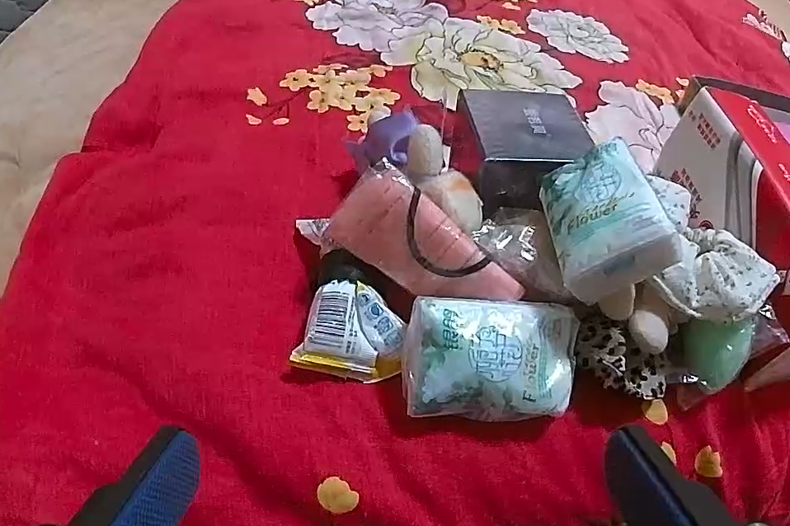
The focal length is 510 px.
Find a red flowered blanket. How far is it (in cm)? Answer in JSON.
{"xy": [156, 298], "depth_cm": 25.8}
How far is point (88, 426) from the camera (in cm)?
21.4
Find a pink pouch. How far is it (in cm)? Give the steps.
Pixel: (385, 220)
Edges: (407, 289), (449, 219)
Apparent span = √((449 − 407)² + (289 − 219)²) = 82 px
True span ≈ 4.0 cm
Distance = focal length × true span / apparent span = 510 × 4.0 / 82 = 24.9 cm
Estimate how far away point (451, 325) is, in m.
0.219
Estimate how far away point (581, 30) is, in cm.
47.5
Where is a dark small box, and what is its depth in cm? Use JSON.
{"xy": [518, 138], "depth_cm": 27.1}
